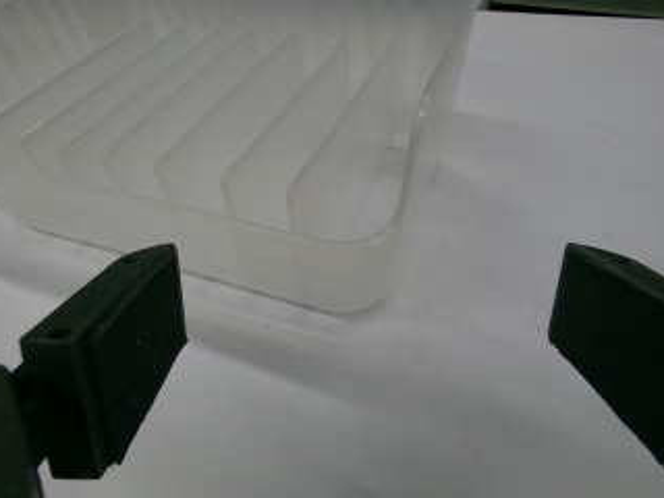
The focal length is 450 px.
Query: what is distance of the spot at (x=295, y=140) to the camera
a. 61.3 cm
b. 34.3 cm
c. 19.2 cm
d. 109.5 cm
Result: c.
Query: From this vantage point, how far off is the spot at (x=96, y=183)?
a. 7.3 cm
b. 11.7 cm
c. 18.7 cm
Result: c.
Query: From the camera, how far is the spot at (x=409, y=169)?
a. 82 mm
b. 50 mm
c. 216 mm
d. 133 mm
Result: d.
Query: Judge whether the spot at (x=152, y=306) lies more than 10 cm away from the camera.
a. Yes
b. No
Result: b.
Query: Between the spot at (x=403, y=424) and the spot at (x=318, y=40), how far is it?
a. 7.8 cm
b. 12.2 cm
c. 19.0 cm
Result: c.
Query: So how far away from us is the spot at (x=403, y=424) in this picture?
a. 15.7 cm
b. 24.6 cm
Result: a.
